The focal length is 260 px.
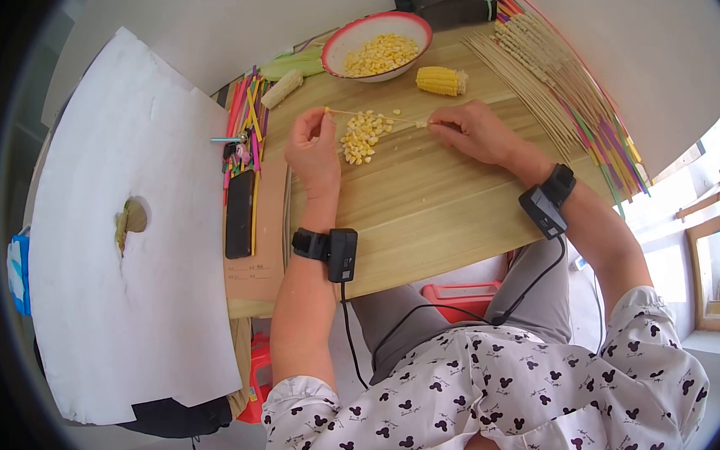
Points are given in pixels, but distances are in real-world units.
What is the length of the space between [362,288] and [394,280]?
0.159ft

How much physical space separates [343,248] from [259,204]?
219mm

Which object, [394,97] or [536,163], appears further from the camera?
[394,97]

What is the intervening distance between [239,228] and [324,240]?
0.683 feet

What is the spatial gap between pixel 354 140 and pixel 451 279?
804 mm

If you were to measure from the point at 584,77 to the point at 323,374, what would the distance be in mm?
629

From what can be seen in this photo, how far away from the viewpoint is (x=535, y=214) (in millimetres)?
246

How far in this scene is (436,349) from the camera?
321mm

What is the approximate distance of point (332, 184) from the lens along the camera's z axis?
0.335 metres

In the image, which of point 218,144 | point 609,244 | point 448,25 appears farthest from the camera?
point 218,144

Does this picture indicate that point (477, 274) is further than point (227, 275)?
Yes

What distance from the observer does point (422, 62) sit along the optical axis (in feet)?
1.373

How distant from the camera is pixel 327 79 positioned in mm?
474

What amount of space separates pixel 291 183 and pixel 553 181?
1.333 feet

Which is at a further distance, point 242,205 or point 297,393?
point 242,205

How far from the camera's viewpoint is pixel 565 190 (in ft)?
0.771

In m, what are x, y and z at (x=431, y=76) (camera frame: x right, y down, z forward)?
(0.110, -0.240, 0.350)

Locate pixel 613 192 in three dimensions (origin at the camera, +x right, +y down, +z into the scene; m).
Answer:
(0.387, -0.047, 0.244)

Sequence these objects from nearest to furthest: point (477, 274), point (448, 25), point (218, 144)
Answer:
point (448, 25) → point (218, 144) → point (477, 274)

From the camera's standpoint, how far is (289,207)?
0.427m

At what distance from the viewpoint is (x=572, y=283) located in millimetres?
785

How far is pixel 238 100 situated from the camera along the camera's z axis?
533mm

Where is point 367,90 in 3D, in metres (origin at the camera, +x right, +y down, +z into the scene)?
(0.009, -0.249, 0.430)
